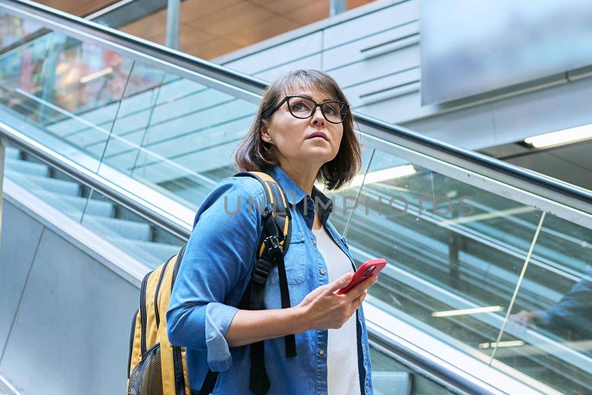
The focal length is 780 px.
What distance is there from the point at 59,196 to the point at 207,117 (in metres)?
1.25

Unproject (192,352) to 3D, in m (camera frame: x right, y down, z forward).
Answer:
(-0.19, 0.28, 1.41)

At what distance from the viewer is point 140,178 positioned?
4546 mm

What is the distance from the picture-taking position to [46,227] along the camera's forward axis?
11.9 feet

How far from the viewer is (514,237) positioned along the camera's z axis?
3.38m

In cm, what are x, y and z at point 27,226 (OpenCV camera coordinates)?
(-126, 14, 375)

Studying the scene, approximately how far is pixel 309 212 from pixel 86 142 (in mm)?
3716

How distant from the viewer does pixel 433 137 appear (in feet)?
23.1

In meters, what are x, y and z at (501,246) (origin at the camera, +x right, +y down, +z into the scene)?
(0.92, 0.22, 3.43)

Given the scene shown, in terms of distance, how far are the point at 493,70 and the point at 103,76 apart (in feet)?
10.4

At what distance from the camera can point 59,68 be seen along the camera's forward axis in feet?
22.8

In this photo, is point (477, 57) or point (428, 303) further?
point (477, 57)

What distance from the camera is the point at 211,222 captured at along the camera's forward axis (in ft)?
4.28

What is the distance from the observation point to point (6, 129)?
160 inches

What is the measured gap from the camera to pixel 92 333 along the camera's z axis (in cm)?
317

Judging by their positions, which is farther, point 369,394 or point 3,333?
point 3,333

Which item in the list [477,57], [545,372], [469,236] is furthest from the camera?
[477,57]

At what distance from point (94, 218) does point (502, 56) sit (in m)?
3.98

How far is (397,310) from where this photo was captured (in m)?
3.33

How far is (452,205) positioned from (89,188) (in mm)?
1751

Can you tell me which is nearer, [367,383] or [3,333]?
[367,383]

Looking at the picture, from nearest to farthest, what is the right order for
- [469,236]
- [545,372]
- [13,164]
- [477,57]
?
[545,372] → [469,236] → [13,164] → [477,57]

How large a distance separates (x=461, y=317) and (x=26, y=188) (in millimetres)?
2254
